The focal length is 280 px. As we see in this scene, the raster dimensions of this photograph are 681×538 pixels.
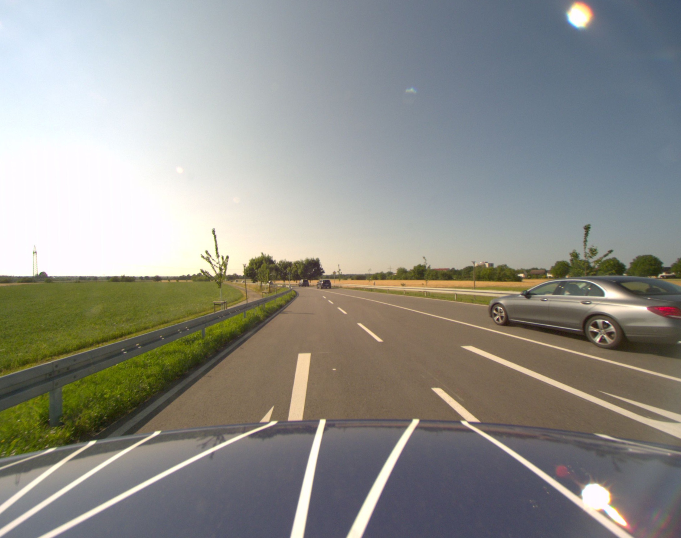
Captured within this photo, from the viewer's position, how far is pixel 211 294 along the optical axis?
57403 millimetres

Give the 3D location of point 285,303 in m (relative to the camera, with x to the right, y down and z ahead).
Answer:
(-4.05, 2.53, 19.49)

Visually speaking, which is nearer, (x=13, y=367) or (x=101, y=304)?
(x=13, y=367)

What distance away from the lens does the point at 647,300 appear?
593 centimetres

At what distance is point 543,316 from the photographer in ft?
23.2

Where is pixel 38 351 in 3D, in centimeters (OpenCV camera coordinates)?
(-1595, 432, 1326)

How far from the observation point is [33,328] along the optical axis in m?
18.5

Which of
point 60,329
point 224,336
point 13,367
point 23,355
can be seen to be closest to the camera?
point 224,336

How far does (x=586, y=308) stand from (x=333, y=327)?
6.77 metres

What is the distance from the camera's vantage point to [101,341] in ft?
51.8

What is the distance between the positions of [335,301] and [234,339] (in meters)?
14.0

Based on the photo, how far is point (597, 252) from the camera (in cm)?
1480

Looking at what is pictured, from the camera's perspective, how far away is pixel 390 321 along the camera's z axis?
10956 mm

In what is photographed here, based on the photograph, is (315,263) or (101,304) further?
(315,263)

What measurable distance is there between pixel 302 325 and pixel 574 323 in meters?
7.72

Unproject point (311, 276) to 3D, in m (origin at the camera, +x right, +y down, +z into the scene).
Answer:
(-8.90, 2.18, 79.16)

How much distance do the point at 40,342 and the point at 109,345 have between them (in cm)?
404

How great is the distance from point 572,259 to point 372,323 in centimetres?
1126

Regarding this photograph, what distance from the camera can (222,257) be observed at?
586 inches

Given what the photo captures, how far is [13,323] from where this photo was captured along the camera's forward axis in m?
20.2

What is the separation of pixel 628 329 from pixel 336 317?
8917 millimetres

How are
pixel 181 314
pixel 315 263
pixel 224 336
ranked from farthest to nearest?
pixel 315 263, pixel 181 314, pixel 224 336

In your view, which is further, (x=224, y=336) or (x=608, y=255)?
(x=608, y=255)
